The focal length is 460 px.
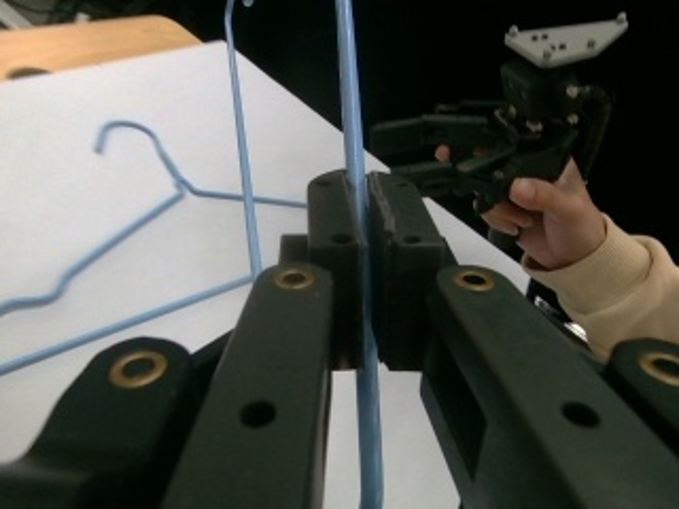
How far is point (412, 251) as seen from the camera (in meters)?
0.086

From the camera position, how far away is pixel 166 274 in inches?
13.23

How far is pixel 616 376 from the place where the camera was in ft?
0.203

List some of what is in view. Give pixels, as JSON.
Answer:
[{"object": "light-blue hanger", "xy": [351, 104]}]

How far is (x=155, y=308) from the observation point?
0.313m

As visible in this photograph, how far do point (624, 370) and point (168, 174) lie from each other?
400 millimetres

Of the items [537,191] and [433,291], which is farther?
[537,191]

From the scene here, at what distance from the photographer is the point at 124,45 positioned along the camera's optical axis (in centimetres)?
53.7

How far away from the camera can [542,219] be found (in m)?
0.349

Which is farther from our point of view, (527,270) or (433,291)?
(527,270)

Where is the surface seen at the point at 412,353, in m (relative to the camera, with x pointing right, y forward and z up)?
(0.015, 0.094, -0.020)

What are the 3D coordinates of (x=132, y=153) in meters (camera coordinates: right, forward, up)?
(-0.182, 0.401, 0.089)

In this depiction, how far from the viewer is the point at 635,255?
0.354 meters

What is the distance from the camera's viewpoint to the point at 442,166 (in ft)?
1.034

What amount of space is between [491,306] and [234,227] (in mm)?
345

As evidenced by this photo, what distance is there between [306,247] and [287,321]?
3.0cm

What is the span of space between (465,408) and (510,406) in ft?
0.067

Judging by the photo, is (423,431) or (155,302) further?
(423,431)
